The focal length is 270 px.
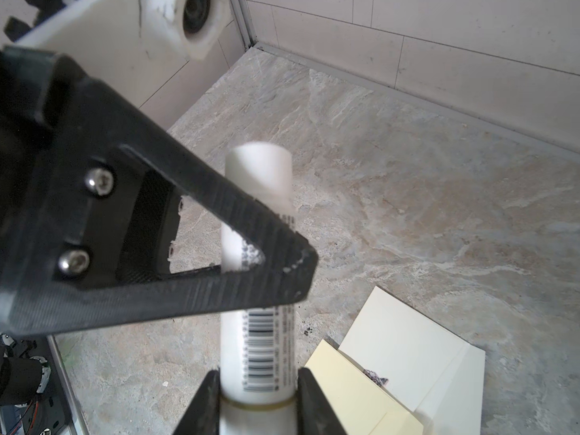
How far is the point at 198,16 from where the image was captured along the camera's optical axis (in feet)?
0.38

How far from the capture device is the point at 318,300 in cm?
37.2

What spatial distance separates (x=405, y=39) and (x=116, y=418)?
70.3 centimetres

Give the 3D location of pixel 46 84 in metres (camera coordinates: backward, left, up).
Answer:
(-0.061, 0.061, 0.031)

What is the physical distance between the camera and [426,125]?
1.544ft

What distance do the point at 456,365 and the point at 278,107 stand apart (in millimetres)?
486

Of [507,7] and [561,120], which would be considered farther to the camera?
[561,120]

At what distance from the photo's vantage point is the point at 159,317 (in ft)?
0.22

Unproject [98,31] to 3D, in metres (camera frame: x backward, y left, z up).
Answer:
(-0.090, 0.069, 0.062)

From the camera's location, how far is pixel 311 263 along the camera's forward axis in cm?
7.8

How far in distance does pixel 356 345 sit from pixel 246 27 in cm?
71.2

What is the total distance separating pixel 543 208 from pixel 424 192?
12.7cm

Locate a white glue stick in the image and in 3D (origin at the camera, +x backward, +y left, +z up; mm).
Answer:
(256, 343), at (-78, 10, -36)

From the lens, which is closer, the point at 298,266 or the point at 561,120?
the point at 298,266

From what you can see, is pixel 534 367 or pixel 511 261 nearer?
pixel 534 367

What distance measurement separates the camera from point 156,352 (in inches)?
14.77

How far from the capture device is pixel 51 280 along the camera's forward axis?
59 millimetres

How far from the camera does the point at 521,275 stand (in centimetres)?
34.9
